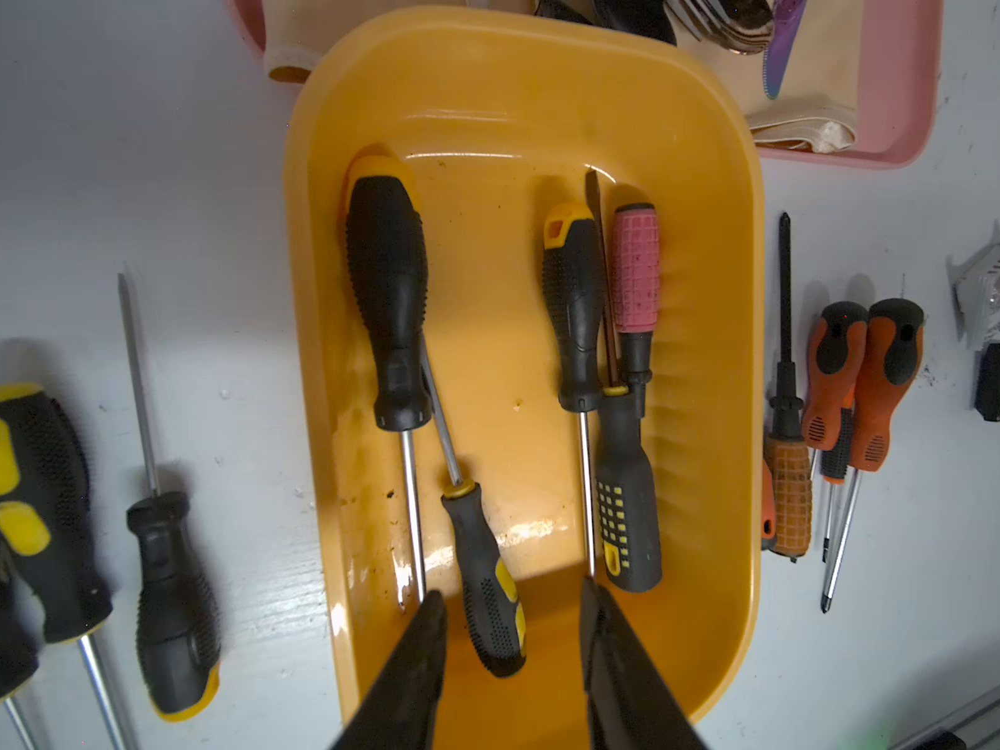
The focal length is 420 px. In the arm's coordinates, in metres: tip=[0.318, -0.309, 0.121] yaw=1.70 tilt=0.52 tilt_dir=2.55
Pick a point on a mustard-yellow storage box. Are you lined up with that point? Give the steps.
Mustard-yellow storage box: pixel (730, 325)
Going straight down, the gripper lands at: (435, 467)
Error right in the picture ≈ 0.109 m
Error up in the picture ≈ 0.058 m
Picture right, in the arm's axes = (cos(yaw), sin(yaw)) = (cos(1.70), sin(1.70)) = (-0.129, 0.992)
Picture up, in the arm's axes = (-sin(yaw), cos(yaw)) = (-0.992, -0.129)
Move = error right × picture right + error up × picture up = 0.109 × (-0.129, 0.992) + 0.058 × (-0.992, -0.129) = (-0.072, 0.101) m
Goal = tip + move = (0.318, -0.309) + (-0.072, 0.101) = (0.246, -0.208) m
Length of the move = √((-0.072)² + 0.101²) = 0.124 m
Lined up (within 0.02 m)? 0.124 ≥ 0.02, so no
